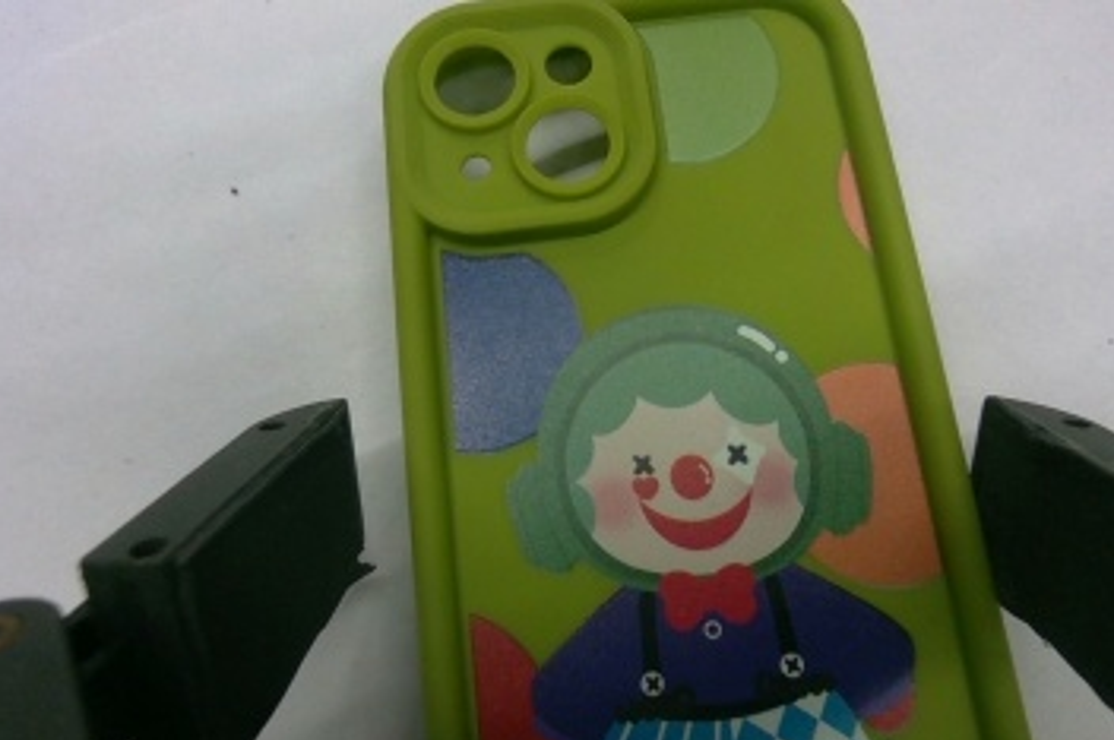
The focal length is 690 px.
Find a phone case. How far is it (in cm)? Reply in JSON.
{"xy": [704, 573], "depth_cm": 9.5}
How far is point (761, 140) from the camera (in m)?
0.109
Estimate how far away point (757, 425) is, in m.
0.098
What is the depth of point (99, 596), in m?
0.055
